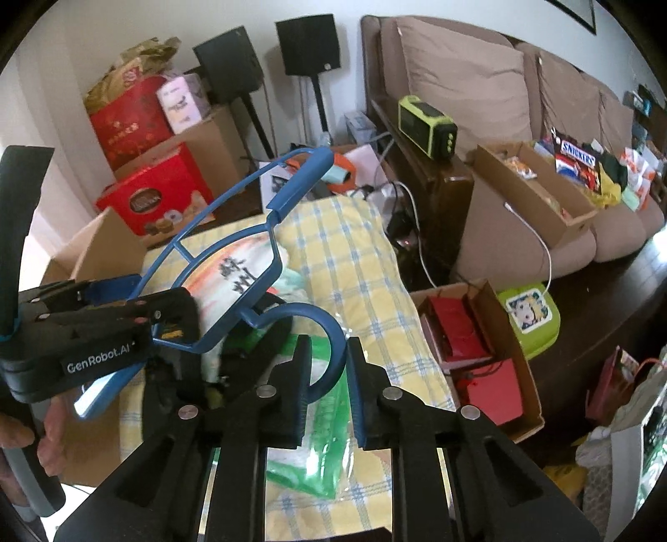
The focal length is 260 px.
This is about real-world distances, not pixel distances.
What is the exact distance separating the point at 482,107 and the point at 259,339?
2.940 ft

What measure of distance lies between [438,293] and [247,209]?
1.823 feet

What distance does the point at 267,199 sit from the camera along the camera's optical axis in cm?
61.7

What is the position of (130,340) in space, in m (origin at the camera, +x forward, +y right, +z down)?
(0.092, -0.093, 0.030)

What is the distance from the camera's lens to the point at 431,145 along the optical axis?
40.8 cm

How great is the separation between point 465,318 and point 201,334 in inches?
19.15

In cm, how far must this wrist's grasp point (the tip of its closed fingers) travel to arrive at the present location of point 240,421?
7.4

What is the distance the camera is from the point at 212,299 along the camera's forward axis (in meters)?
0.285

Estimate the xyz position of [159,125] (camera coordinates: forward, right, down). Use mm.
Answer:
(511, -471, -425)

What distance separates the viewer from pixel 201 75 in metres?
0.562

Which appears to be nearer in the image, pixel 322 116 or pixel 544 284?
pixel 544 284

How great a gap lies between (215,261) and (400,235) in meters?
0.407

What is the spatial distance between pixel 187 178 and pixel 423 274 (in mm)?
640

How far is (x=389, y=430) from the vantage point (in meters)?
0.062

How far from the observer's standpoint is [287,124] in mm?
929

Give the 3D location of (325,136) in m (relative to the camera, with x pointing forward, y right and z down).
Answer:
(0.802, -0.005, -0.489)

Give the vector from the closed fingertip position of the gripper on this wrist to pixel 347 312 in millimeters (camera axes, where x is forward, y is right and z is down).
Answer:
(126, 19, -1)

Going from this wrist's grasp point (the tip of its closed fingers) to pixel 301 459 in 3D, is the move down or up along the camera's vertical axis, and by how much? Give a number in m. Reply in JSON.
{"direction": "down", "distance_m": 0.107}

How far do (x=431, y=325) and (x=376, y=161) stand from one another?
19.50 inches

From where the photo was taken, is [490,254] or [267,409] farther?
[490,254]

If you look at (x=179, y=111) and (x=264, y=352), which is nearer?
(x=264, y=352)

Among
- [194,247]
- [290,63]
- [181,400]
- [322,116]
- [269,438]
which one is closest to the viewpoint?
[269,438]

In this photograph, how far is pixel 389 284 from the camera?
26.8cm

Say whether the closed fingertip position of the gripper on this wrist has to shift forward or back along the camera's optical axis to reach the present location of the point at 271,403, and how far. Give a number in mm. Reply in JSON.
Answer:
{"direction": "back", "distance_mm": 59}

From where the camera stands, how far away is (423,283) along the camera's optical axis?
1.888 feet

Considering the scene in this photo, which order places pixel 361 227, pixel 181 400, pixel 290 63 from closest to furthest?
pixel 181 400, pixel 361 227, pixel 290 63

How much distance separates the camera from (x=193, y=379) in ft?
0.720
